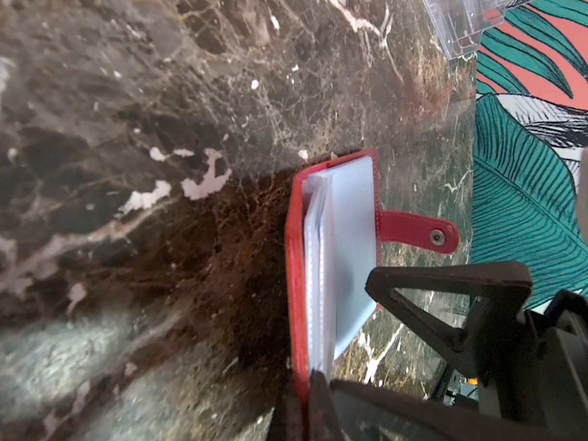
Would a 5 centimetres advance of the TCP along its approach vector fall short of the red card holder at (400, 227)? Return a boolean. Answer: True
How far left/right must the TCP travel to sit in line with the red card holder? Use cm. Tell me briefly. Answer: About 6.6 centimetres right.
